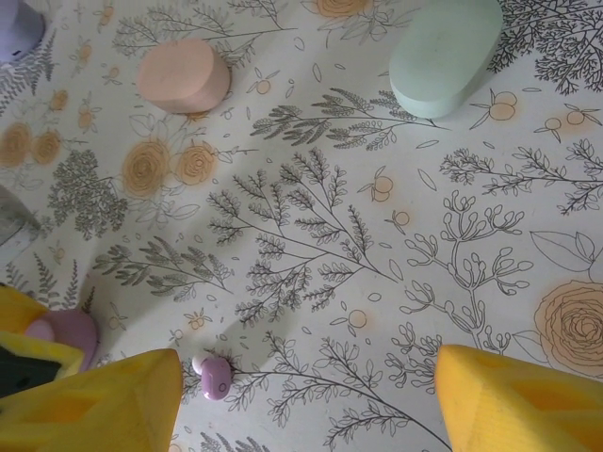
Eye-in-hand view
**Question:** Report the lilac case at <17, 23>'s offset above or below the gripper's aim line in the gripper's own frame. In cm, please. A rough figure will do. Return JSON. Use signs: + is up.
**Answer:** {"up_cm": 10}

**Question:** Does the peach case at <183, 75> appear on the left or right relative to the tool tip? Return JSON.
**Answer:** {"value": "left"}

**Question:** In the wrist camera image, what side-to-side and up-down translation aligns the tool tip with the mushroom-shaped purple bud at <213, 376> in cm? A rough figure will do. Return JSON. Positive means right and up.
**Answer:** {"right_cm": -5, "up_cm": -8}

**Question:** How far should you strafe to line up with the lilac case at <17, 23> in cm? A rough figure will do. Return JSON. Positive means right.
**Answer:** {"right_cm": -23}

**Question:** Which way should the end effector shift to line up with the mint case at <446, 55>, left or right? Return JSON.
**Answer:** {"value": "right"}

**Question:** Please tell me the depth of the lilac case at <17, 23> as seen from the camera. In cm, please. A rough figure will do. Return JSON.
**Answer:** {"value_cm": 30}

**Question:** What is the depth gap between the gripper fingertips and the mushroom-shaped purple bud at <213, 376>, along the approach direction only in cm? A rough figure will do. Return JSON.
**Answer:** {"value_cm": 7}

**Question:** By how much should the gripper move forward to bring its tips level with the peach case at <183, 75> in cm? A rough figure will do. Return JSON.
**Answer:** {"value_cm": 17}

